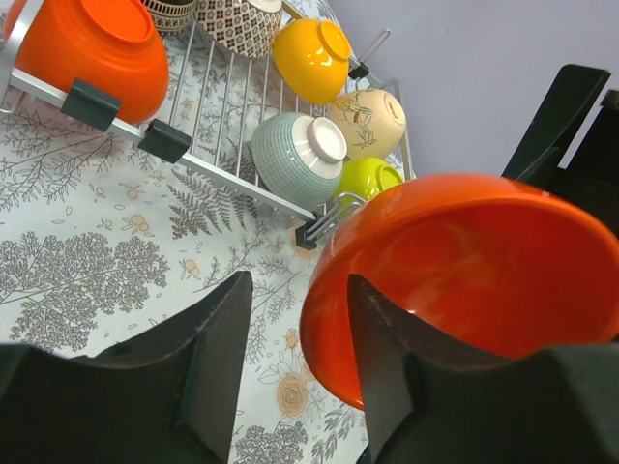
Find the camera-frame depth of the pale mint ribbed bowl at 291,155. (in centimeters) Roughly 37 centimeters.
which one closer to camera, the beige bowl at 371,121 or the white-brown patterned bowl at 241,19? The white-brown patterned bowl is closer.
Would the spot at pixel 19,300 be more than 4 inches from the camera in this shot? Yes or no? yes
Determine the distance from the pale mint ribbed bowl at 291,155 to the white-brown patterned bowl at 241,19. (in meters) My estimate is 0.15 meters.
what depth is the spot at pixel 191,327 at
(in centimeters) Around 9 centimeters.
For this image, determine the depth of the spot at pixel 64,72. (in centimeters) It's roughly 24 centimeters from the lens.
